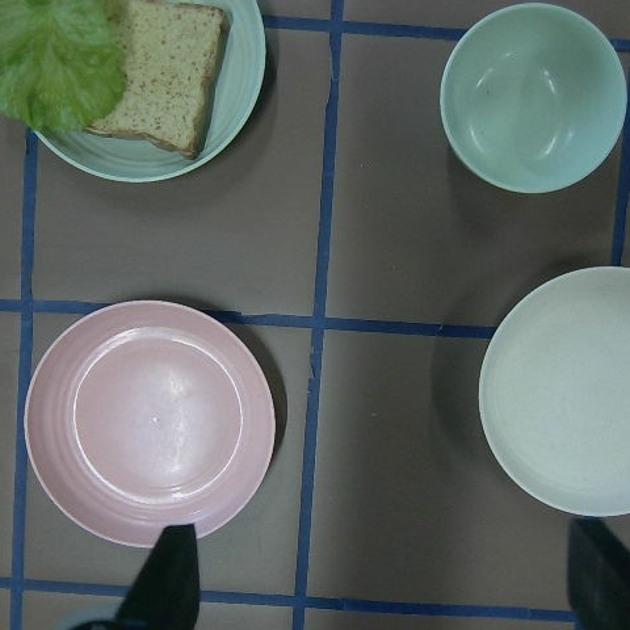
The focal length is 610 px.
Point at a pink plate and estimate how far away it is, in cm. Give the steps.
Position in the image: (148, 420)
Edges: (25, 423), (274, 423)
Span in the image = 274 - 25 = 249 px
Real span: about 20.0 cm
Distance = focal length * real span / span in the image = 610 * 20.0 / 249 = 49.0 cm
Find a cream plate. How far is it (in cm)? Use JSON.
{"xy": [604, 390], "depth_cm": 50.0}
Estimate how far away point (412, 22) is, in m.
0.490
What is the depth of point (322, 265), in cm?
50.2
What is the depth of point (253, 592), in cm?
52.0
